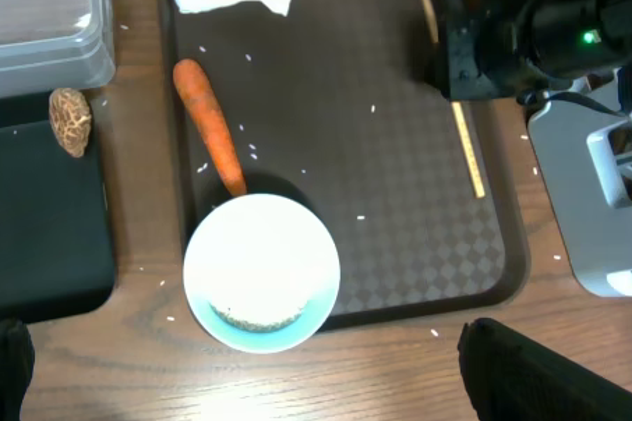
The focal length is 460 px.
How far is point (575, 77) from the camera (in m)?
0.28
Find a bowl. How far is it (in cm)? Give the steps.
Position in the image: (262, 243)
Edges: (261, 194), (261, 353)
Size in pixels = 353 - 194 = 159 px
Physical size ≈ 12.2 cm
Distance = focal length · physical size / size in pixels = 460 · 12.2 / 159 = 35.3 cm
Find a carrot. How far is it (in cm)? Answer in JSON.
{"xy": [191, 80], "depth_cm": 39.9}
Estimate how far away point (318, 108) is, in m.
0.42
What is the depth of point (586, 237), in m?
0.39
